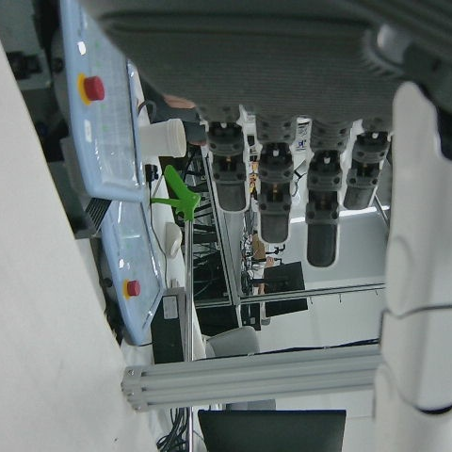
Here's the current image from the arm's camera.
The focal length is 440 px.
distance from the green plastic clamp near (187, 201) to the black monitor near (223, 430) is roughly 54.8 centimeters
